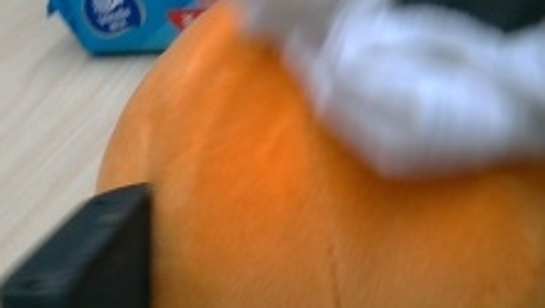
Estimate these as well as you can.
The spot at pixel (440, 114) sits 6.8 cm from the camera.
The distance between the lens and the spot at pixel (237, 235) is 7.6 cm.
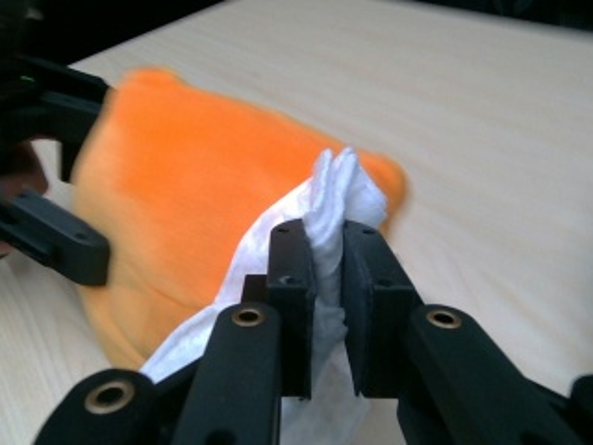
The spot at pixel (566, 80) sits 35.7 cm from the camera.
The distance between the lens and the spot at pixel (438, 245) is 24.3 cm.
